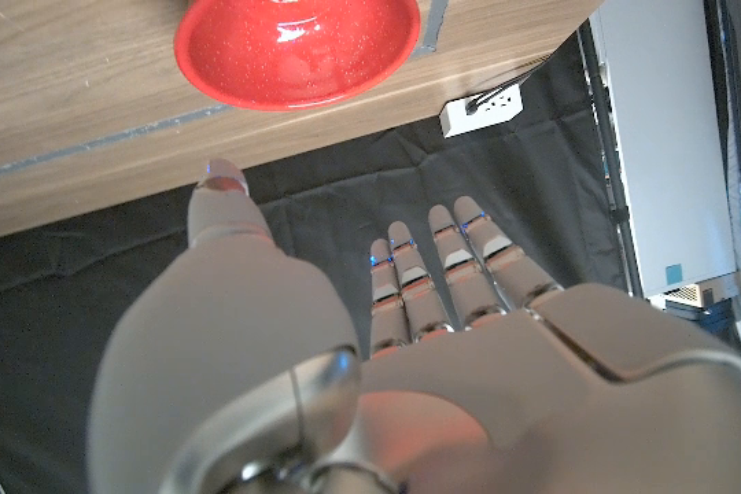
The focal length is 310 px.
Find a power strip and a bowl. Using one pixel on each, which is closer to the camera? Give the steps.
Power strip: pixel (487, 109), depth ≈ 53.6 cm
Bowl: pixel (297, 48), depth ≈ 25.0 cm
Comparison: 25.0 < 53.6
Closer: bowl
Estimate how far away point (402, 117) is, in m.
0.548
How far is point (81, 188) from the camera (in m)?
0.484
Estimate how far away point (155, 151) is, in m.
0.418
